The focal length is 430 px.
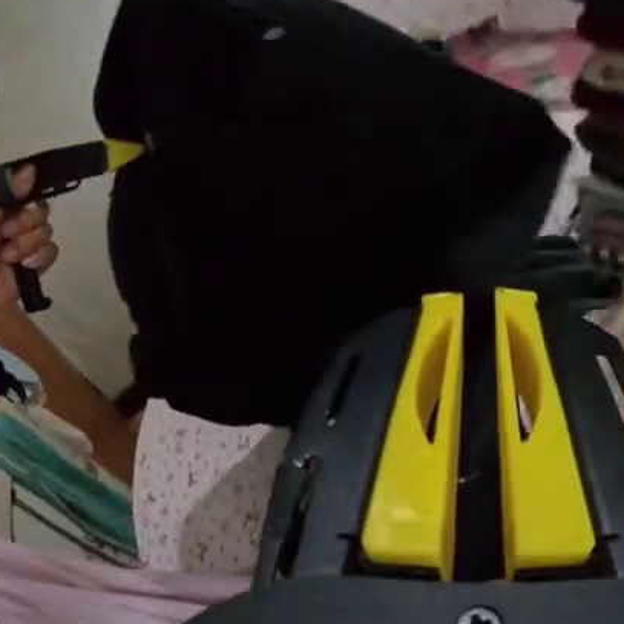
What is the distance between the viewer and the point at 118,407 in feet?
7.528

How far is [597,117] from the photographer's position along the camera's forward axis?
356 millimetres

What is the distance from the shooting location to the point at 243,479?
0.564 m

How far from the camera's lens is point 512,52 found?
6.181 feet

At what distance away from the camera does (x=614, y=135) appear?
35.2 cm

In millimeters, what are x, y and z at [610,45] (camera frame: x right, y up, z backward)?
(264, 264, -292)

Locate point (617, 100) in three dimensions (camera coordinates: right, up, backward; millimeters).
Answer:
(298, 226, -331)

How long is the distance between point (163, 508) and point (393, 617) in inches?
25.65

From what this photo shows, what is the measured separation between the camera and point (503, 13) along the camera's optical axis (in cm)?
234.8

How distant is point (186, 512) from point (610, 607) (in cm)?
62.4

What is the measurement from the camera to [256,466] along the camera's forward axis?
56.5 cm

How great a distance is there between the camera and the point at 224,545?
503 mm

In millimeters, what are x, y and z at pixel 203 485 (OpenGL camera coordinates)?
(-165, -237, -594)

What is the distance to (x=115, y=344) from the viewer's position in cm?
218.3
